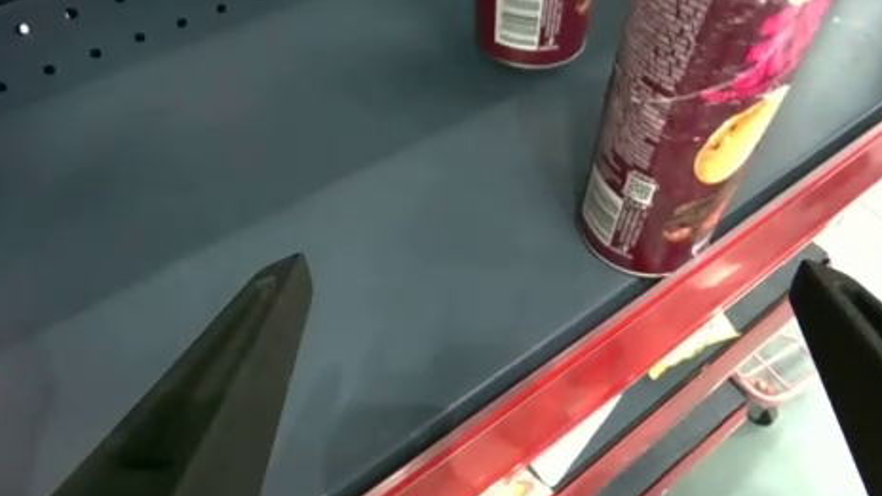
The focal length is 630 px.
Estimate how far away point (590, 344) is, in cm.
28.4
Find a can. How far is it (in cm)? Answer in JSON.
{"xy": [727, 14], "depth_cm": 19.4}
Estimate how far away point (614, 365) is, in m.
0.297
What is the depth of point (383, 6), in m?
0.402
